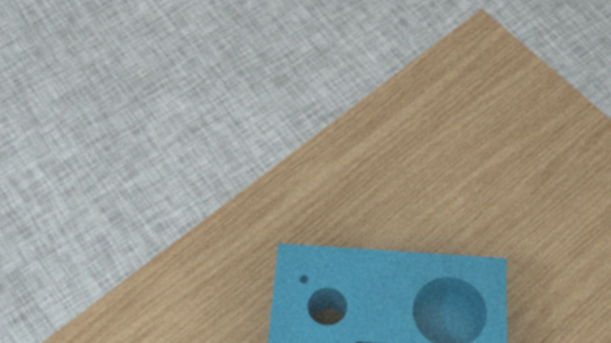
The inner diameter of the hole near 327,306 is 1.1in.
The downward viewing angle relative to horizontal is 62 degrees.
